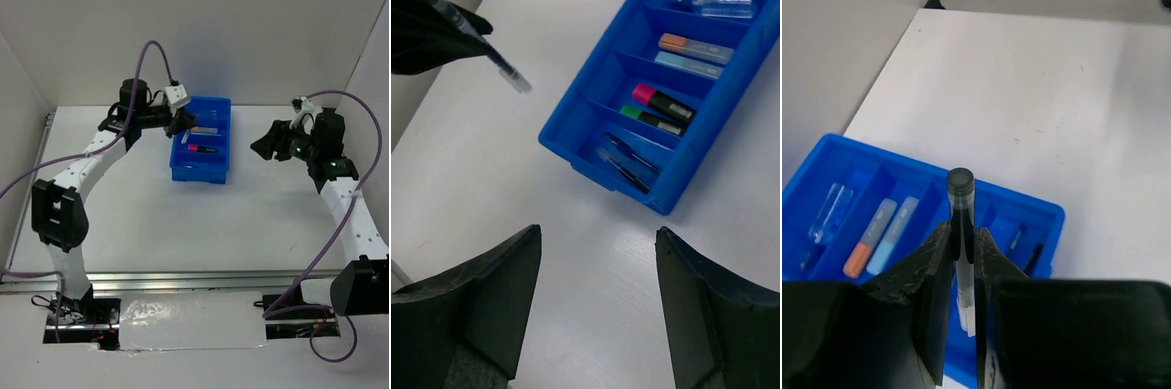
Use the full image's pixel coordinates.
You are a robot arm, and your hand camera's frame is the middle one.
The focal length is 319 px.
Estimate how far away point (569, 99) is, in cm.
44.2
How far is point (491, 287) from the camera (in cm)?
8.8
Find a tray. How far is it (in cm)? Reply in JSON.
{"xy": [602, 177], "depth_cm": 38.1}
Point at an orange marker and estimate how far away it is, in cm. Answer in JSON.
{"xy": [694, 46], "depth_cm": 45.6}
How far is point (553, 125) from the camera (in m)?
0.44
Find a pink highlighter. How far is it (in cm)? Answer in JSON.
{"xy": [661, 101], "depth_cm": 44.9}
